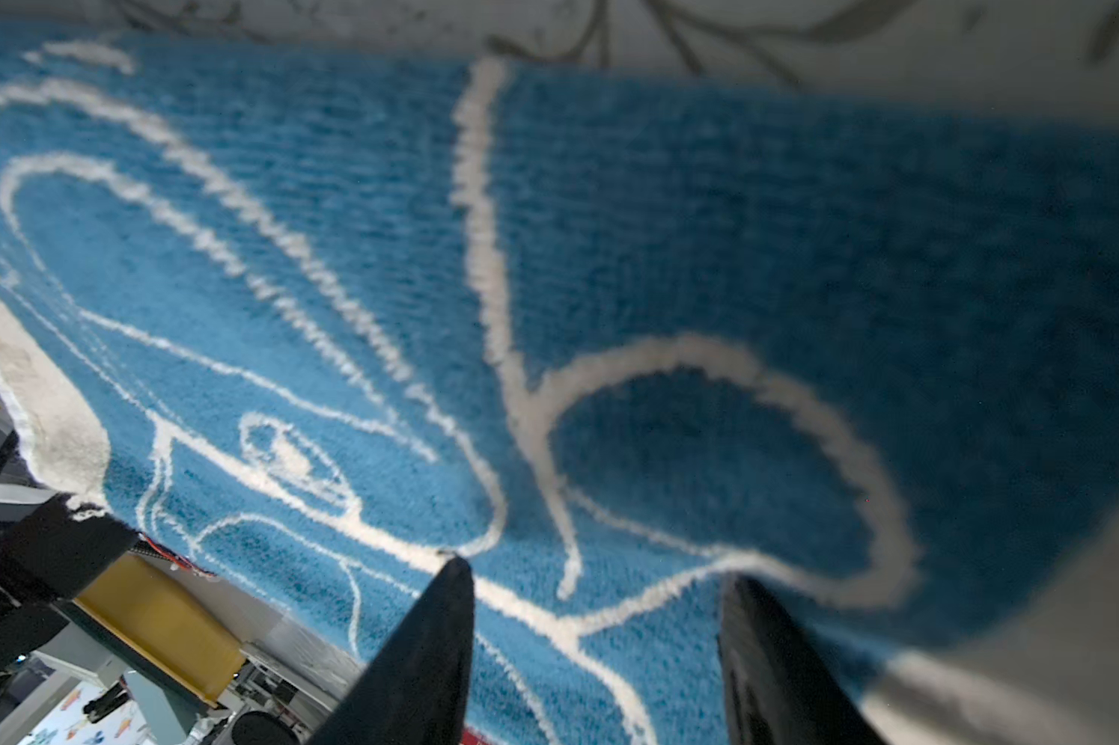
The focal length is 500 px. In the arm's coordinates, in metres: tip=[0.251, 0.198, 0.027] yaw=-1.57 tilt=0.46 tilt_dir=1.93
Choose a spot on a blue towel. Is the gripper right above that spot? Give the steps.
Blue towel: pixel (617, 336)
Going straight down, the gripper lands at: (608, 555)
Error right in the picture ~ 0.000 m
Error up in the picture ~ 0.049 m
Picture right, in the arm's axes = (cos(yaw), sin(yaw)) = (cos(-1.57), sin(-1.57)) = (0.001, -1.000)
Picture up, in the arm's axes = (-sin(yaw), cos(yaw)) = (1.000, 0.001)
Move = error right * picture right + error up * picture up = 0.000 * (0.001, -1.000) + 0.049 * (1.000, 0.001) = (0.049, 0.000) m
Goal = tip + move = (0.251, 0.198) + (0.049, 0.000) = (0.300, 0.198) m
Distance to move = sqrt(0.049**2 + 0.000**2) = 0.049 m
Lined up (within 0.02 m)? 0.049 >= 0.02, so no
